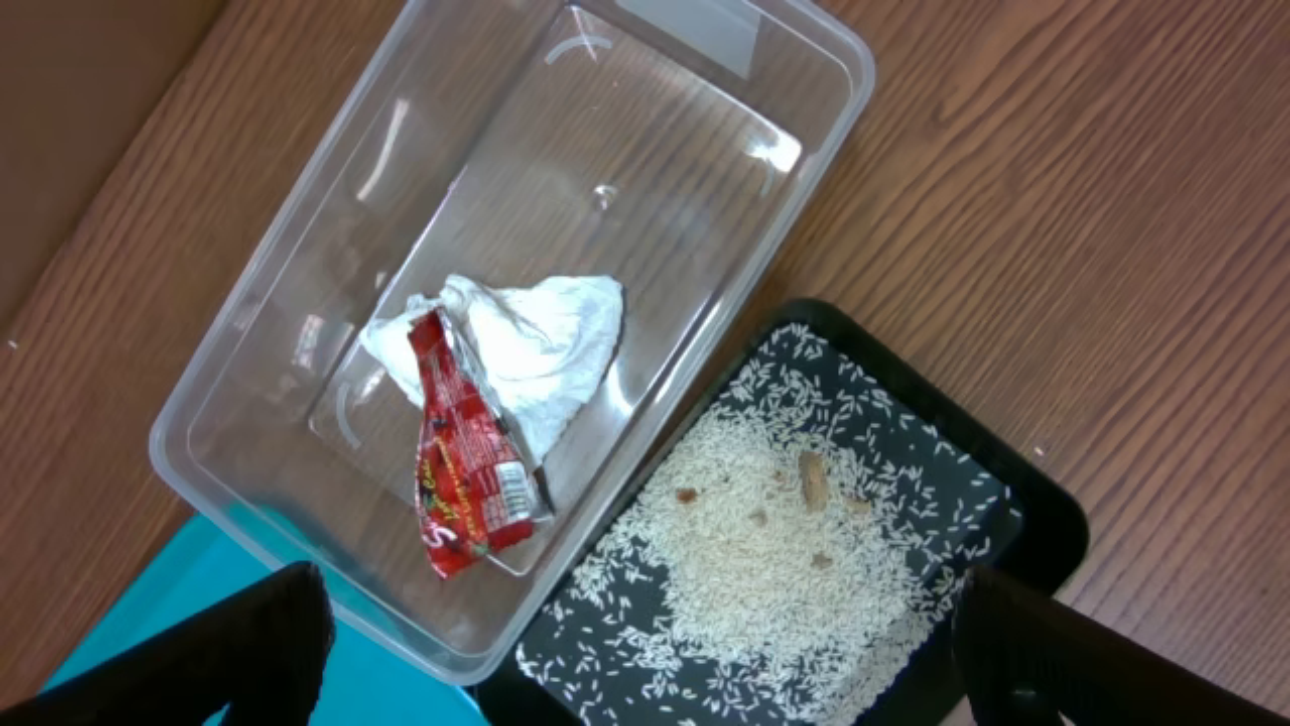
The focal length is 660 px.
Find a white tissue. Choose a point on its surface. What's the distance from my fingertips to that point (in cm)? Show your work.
Where the fingertips would meet: at (637, 600), depth ≈ 9.5 cm
White tissue: at (539, 331), depth ≈ 34.7 cm
Ahead = object depth - fingertip depth = 34.7 - 9.5 = 25.2 cm
Right of the fingertips ≈ -5.3 cm
Down from the fingertips ≈ -5.0 cm
Straight-line distance = √(ahead² + right² + down²) = √(25.2² + (-5.3)² + (-5.0)²) = 26.2 cm
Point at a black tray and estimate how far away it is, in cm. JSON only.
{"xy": [1045, 535], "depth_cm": 32.7}
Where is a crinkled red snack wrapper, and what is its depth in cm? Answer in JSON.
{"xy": [476, 493], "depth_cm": 34.2}
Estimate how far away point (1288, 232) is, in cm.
33.2
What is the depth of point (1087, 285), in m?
0.34
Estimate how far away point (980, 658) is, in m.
0.09
